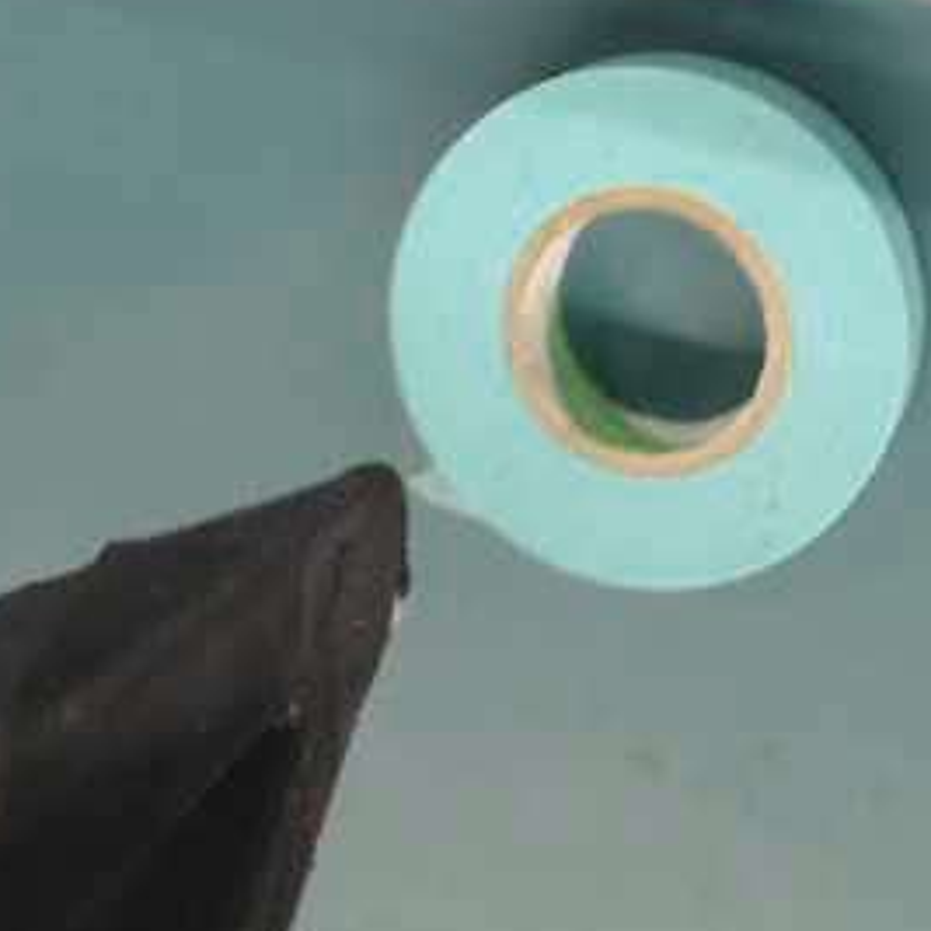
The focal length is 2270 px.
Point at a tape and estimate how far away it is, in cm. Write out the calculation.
Location: (632, 500)
Opposite edges: (392, 322), (922, 322)
Size in pixels = 922 − 392 = 530 px
True size ≈ 5.4 cm
Depth = focal length × true size ÷ size in pixels = 2270 × 5.4 ÷ 530 = 23.1 cm
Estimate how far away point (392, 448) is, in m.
0.25
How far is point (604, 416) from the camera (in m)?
0.24
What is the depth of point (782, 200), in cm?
21.8
